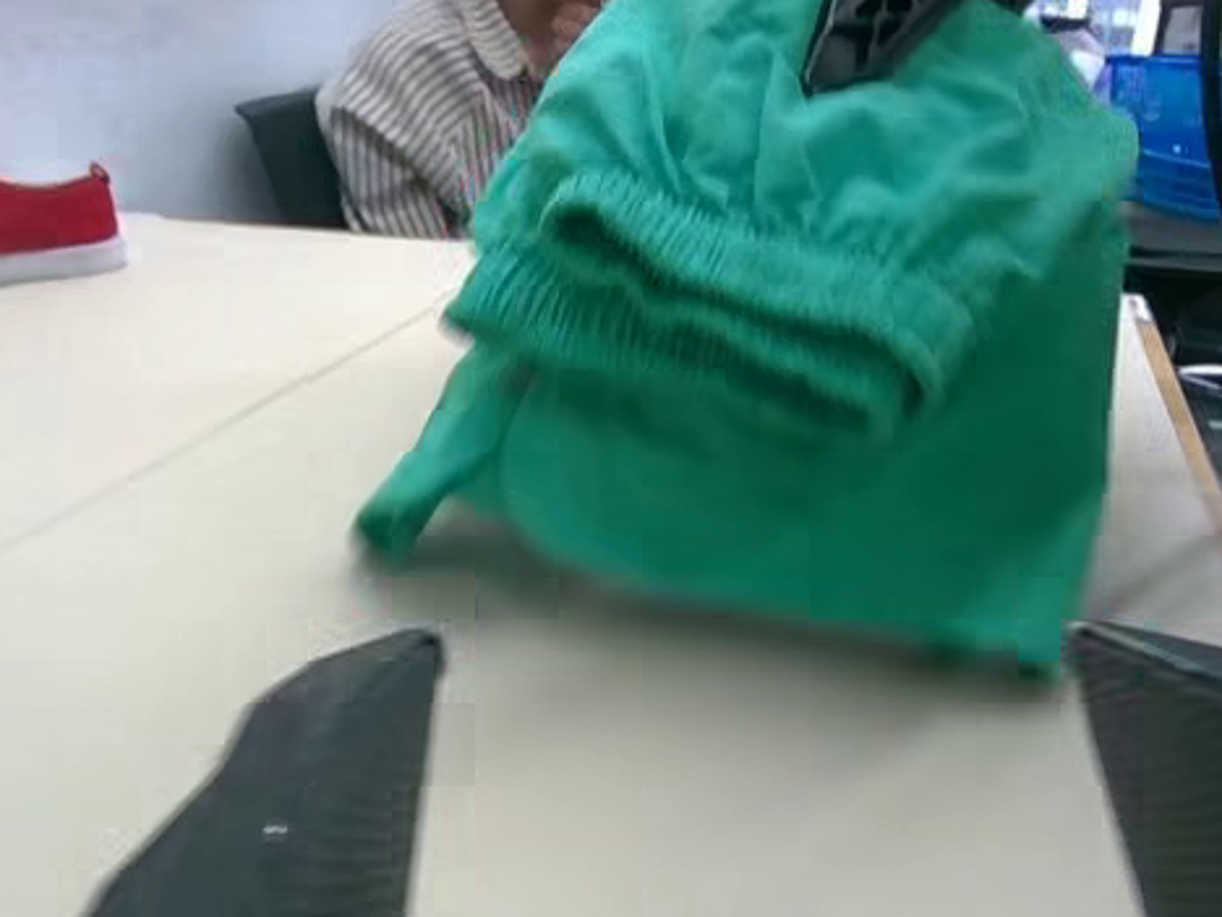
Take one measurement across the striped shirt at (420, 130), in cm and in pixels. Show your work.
Actual size ≈ 23.2 cm
Edge pixels: (345, 209), (513, 34)
Apparent size = √((513 - 345)² + (209 - 34)²) = 243 px
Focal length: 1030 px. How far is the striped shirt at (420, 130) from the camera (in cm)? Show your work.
Distance from the camera = focal length · actual size / apparent size = 1030 · 23.2 / 243 = 98.3 cm
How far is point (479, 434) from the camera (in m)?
0.295
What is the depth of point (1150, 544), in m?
0.353
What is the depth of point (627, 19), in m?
0.276
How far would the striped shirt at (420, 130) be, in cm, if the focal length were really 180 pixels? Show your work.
Distance from the camera = focal length · actual size / apparent size = 180 · 23.2 / 243 = 17.2 cm
